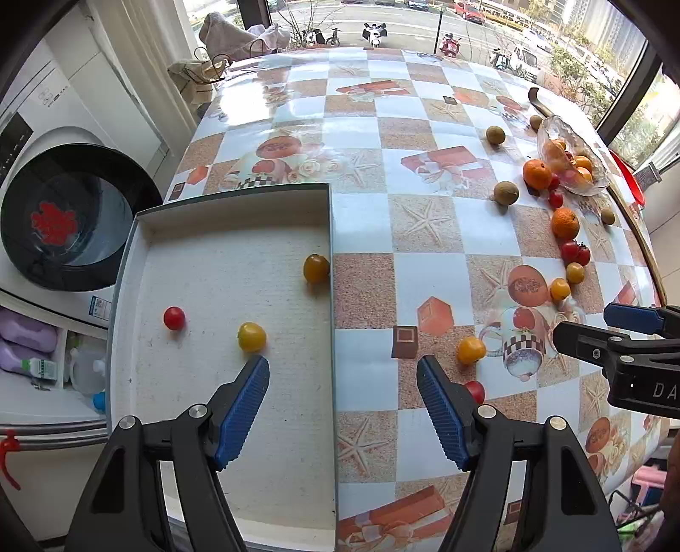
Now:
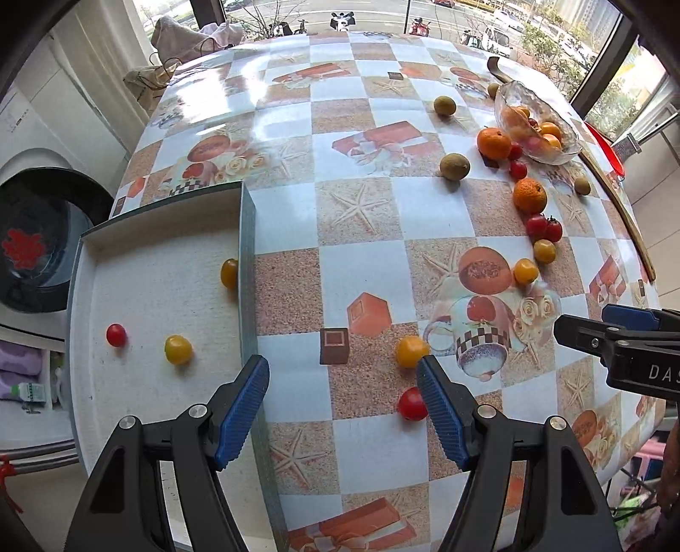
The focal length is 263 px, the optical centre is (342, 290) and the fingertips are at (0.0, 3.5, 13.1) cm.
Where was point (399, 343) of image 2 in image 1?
[460, 342]
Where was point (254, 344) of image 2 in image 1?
[333, 336]
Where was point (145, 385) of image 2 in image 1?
[204, 371]
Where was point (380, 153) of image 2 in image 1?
[443, 174]
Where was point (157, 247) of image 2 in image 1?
[223, 236]
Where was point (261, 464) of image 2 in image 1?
[325, 452]
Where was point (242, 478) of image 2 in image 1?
[303, 466]
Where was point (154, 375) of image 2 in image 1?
[216, 361]
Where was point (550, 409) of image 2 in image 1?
[571, 411]
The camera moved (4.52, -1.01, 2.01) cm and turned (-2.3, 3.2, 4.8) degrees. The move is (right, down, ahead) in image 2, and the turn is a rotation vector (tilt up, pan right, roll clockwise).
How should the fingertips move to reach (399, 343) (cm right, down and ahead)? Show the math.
Match in image 1: (460, 342)
Lens distortion: too large to triangulate
Depth ≈ 16.8 cm
Right of the camera ≈ 3.8 cm
Down from the camera ≈ 3.5 cm
Offset = (right, down, depth) - fingertips = (3.8, 3.5, 16.8) - (0.0, 3.5, 13.1) = (3.8, 0.0, 3.7) cm
Between the fingers? no
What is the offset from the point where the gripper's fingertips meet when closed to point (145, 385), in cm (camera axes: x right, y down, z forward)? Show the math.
Match in image 1: (204, 371)
Lens distortion: too large to triangulate
Depth ≈ 16.2 cm
Right of the camera ≈ -16.4 cm
Down from the camera ≈ 8.0 cm
Offset = (right, down, depth) - fingertips = (-16.4, 8.0, 16.2) - (0.0, 3.5, 13.1) = (-16.4, 4.5, 3.1) cm
Between the fingers? no
